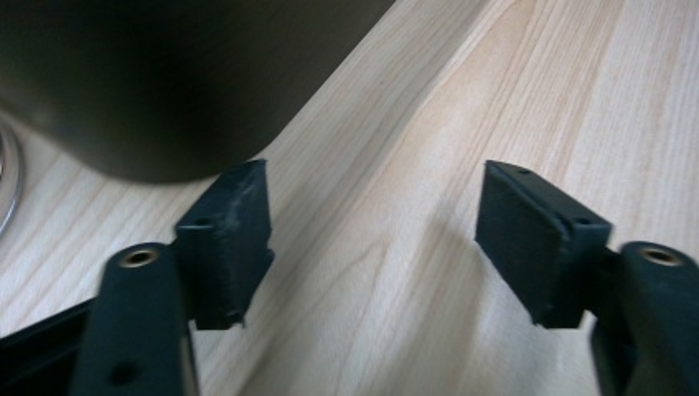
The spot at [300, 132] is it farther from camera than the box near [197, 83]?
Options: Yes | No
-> Yes
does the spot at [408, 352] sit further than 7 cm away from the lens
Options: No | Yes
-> Yes
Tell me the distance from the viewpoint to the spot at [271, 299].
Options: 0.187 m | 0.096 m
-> 0.096 m
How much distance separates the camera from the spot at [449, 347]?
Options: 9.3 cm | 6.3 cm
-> 9.3 cm
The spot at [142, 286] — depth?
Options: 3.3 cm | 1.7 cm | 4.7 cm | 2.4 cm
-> 4.7 cm
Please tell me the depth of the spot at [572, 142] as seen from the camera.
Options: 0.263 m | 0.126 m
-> 0.126 m
